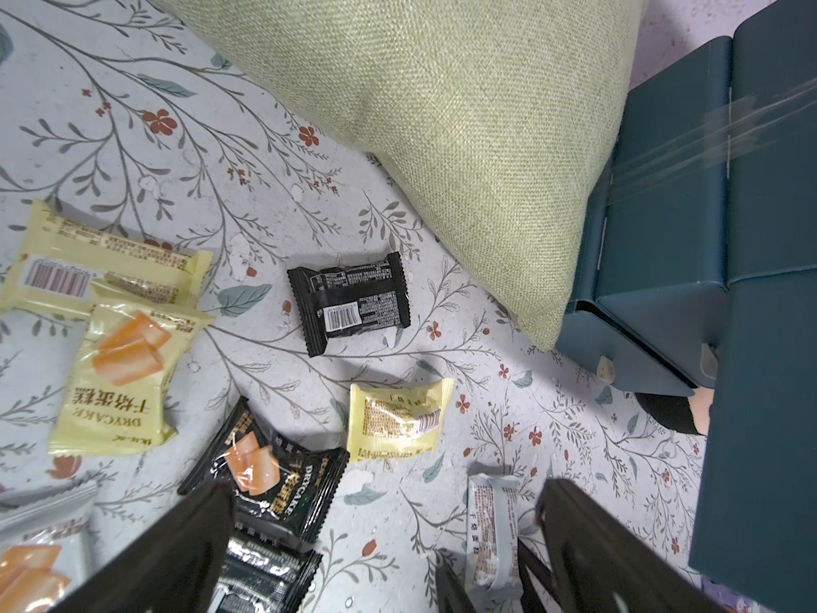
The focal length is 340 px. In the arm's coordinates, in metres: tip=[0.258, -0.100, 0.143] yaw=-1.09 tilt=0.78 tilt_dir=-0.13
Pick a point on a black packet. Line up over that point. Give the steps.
Black packet: at (351, 303)
Going straight down, the gripper lands at: (286, 422)
Gap right in the picture ≈ 0.035 m
Gap up in the picture ≈ 0.071 m
Picture right, in the arm's axes = (cos(yaw), sin(yaw)) = (cos(-1.09), sin(-1.09)) = (0.462, -0.887)
Picture up, in the arm's axes = (-sin(yaw), cos(yaw)) = (0.887, 0.462)
Move = gap right × picture right + gap up × picture up = 0.035 × (0.462, -0.887) + 0.071 × (0.887, 0.462) = (0.079, 0.002) m
New position = tip + move = (0.258, -0.100) + (0.079, 0.002) = (0.337, -0.098) m
Distance to move = √(0.079² + 0.002²) = 0.079 m
Lined up before the move (within 0.02 m)? 0.079 ≥ 0.02, so no
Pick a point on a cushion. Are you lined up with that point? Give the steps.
Cushion: at (459, 133)
Going straight down, the gripper lands at: (286, 422)
Gap right in the picture ≈ 0.057 m
Gap up in the picture ≈ 0.142 m
Picture right, in the arm's axes = (cos(yaw), sin(yaw)) = (cos(-1.09), sin(-1.09)) = (0.462, -0.887)
Picture up, in the arm's axes = (-sin(yaw), cos(yaw)) = (0.887, 0.462)
Move = gap right × picture right + gap up × picture up = 0.057 × (0.462, -0.887) + 0.142 × (0.887, 0.462) = (0.152, 0.015) m
New position = tip + move = (0.258, -0.100) + (0.152, 0.015) = (0.410, -0.085) m
Distance to move = √(0.152² + 0.015²) = 0.153 m
Lined up (within 0.02 m)? 0.153 ≥ 0.02, so no
